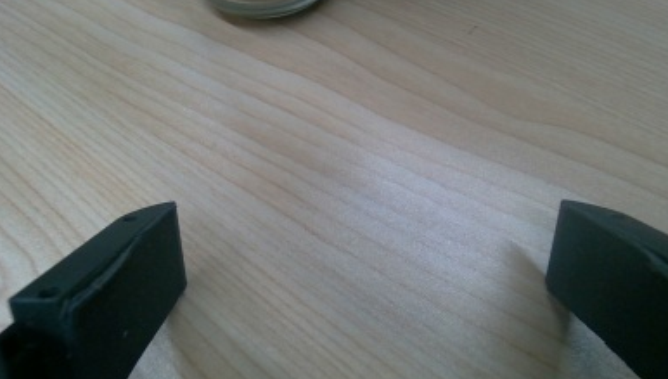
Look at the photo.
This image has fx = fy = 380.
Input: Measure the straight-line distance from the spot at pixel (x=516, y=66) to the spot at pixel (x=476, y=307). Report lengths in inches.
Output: 4.4
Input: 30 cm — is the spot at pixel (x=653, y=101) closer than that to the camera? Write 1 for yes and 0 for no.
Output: 1
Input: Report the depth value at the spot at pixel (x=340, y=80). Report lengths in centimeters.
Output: 16.9
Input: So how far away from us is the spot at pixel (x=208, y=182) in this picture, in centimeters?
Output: 14.6
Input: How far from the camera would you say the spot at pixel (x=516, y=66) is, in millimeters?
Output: 173
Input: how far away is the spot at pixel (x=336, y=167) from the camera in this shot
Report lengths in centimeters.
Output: 14.9
